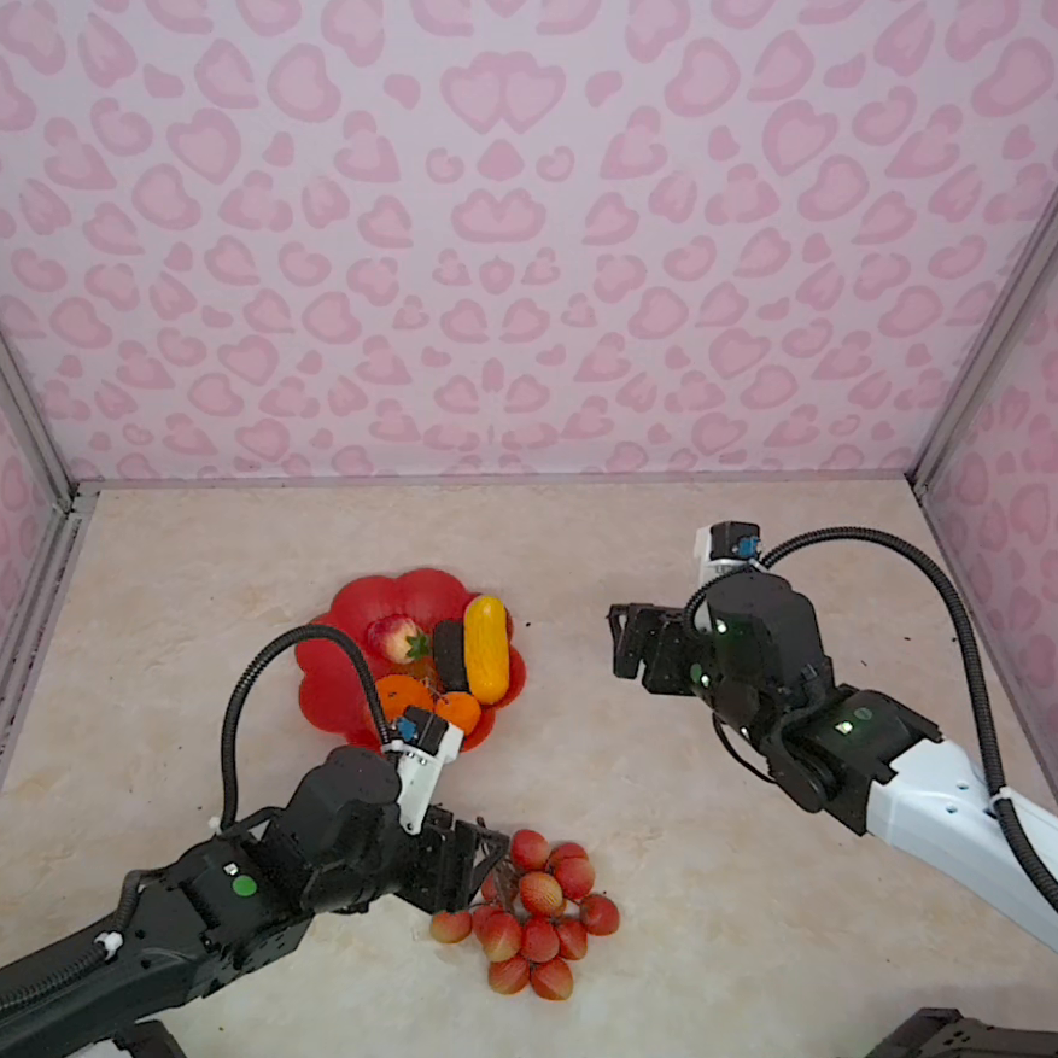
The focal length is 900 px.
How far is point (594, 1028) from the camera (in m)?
0.805
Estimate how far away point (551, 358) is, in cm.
112.4
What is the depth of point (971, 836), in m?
0.507
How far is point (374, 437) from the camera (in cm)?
122.0
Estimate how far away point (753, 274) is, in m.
1.041
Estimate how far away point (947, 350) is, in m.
1.121
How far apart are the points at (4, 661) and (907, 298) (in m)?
1.170
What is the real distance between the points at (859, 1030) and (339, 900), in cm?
50.6
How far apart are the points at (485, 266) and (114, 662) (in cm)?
63.1
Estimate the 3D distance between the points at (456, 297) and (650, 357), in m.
0.258
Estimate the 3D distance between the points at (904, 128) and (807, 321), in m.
0.233
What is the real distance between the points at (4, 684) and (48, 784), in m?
0.185
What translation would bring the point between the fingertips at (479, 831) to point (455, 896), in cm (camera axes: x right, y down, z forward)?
-2.2, 2.3, -9.1
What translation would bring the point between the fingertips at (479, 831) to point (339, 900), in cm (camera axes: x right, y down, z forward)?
-10.5, 0.7, -14.0
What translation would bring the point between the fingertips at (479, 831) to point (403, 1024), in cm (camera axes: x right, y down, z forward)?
-6.7, 17.9, 2.0
